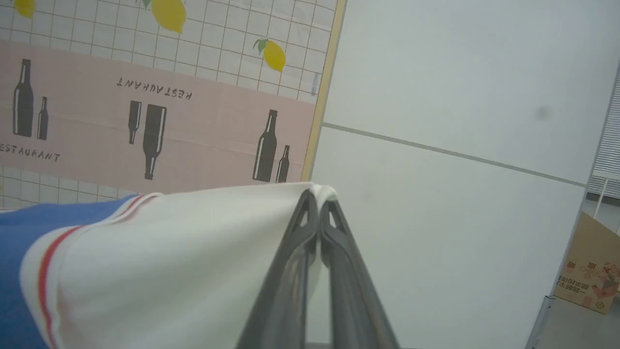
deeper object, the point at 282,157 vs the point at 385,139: the point at 385,139
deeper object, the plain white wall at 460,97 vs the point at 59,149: the plain white wall at 460,97
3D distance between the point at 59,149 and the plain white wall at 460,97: 112cm
